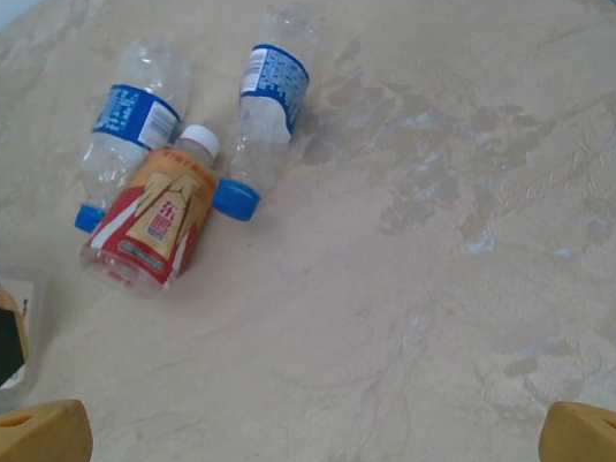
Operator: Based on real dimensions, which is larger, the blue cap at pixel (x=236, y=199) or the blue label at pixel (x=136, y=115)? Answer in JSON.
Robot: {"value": "blue label"}
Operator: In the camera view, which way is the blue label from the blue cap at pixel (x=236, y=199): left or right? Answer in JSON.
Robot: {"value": "left"}
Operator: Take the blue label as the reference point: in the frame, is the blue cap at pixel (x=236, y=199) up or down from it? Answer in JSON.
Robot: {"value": "down"}
